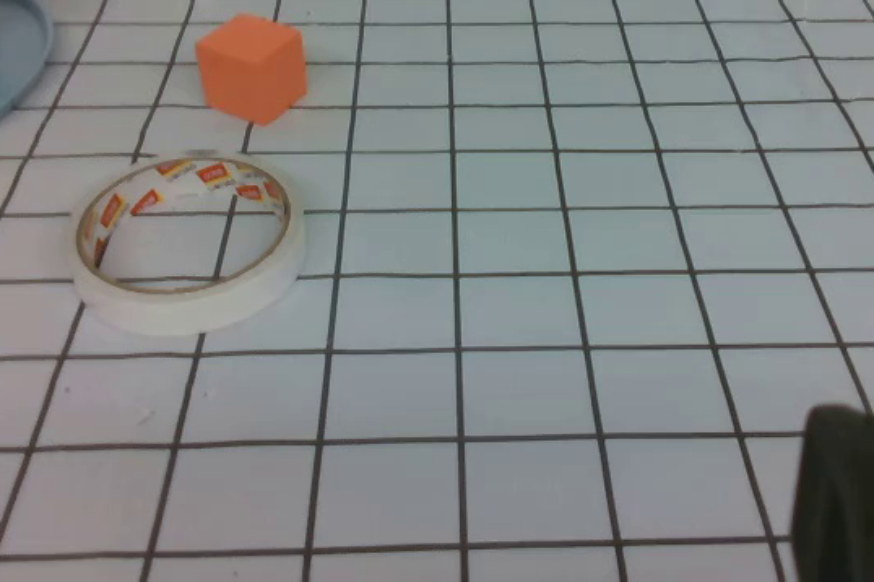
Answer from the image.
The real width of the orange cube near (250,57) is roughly 5.1 centimetres.
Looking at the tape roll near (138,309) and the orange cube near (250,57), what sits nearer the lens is the tape roll.
